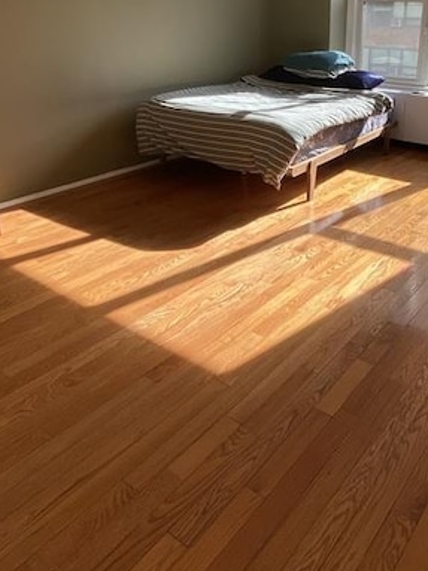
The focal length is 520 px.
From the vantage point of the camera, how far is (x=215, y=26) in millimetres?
4509

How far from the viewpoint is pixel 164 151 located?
3.89 meters

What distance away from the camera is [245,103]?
3.83 meters

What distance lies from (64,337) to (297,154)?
175 centimetres

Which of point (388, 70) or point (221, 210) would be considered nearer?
point (221, 210)

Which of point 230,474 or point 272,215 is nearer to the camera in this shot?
point 230,474

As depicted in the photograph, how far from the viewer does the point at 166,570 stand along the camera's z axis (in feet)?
4.97

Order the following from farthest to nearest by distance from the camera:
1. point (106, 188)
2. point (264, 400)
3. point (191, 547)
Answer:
point (106, 188)
point (264, 400)
point (191, 547)

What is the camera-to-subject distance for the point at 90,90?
3862 mm

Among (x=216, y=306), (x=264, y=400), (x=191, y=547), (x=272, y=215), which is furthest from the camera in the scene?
(x=272, y=215)

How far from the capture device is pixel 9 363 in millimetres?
2272

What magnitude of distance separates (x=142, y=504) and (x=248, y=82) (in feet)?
12.9

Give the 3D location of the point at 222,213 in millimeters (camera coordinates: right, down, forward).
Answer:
(70, -496, 3463)

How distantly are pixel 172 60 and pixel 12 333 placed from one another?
2829mm

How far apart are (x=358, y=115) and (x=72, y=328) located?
260 cm

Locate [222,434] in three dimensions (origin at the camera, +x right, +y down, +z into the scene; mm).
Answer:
(50, 449, 1854)

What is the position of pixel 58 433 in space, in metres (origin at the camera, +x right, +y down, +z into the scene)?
(-0.47, 0.43, 1.95)

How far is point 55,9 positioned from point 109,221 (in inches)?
59.5

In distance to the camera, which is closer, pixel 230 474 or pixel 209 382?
pixel 230 474

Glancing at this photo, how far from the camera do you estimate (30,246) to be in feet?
10.5

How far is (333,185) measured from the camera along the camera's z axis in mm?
3907

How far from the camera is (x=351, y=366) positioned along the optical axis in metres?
2.06

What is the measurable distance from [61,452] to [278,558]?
2.47ft
